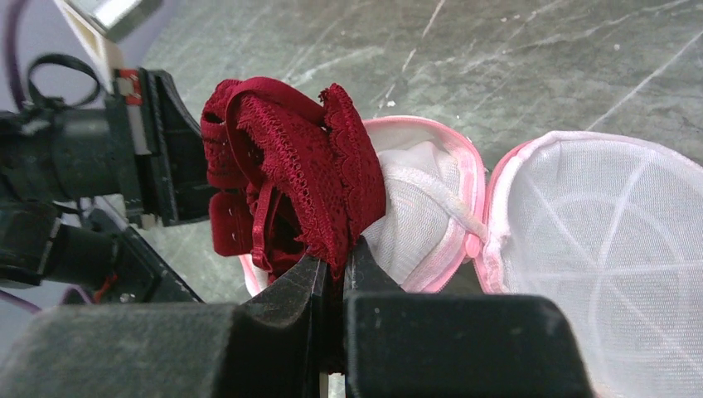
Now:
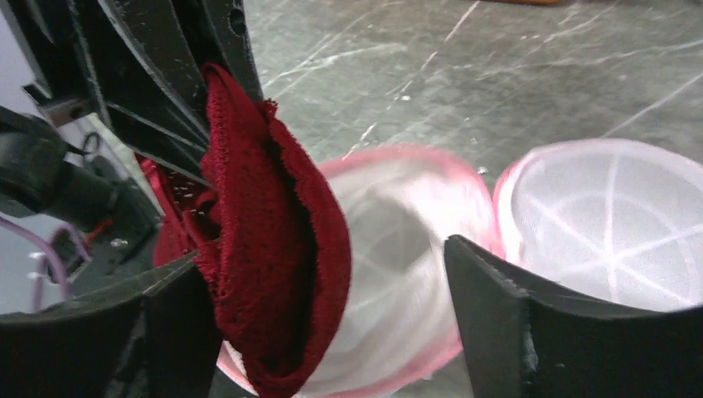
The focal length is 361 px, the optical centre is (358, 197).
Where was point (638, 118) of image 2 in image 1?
[641, 90]
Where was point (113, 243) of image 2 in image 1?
[122, 298]
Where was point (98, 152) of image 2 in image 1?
[94, 206]
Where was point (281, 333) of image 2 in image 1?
moved
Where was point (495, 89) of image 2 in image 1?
[482, 80]
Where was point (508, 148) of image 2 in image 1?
[506, 142]
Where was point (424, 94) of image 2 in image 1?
[409, 97]
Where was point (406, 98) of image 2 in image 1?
[391, 103]
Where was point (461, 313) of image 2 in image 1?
on the gripper
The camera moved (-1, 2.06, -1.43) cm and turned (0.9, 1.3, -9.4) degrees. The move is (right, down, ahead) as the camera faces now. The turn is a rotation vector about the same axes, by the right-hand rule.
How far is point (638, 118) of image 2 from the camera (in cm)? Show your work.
In image 1: (641, 90)
Lens distortion: small
With the camera's turn undone = (641, 90) rotated by (-0.9, -1.3, 9.4) degrees = (640, 144)
Disparity in y = 144 - 118 = 26 px
Pixels from centre = 144 - 197 = -53 px
Depth = (focal length * move down - pixels from centre * move ahead) / disparity = (361 * 2.06 - (-53) * (-1.43)) / 26 = (743.66 - 75.79) / 26 = 667.87 / 26 = 25.7 cm
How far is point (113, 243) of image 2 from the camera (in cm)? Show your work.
In image 1: (122, 298)
Lens distortion: small
With the camera's turn undone = (122, 298) rotated by (-0.9, -1.3, 9.4) degrees = (95, 264)
Disparity in y = 264 - 243 = 21 px
Pixels from centre = 264 - 197 = 67 px
Depth = (focal length * move down - pixels from centre * move ahead) / disparity = (361 * 2.06 - 67 * (-1.43)) / 21 = (743.66 - (-95.81)) / 21 = 839.47 / 21 = 40.0 cm
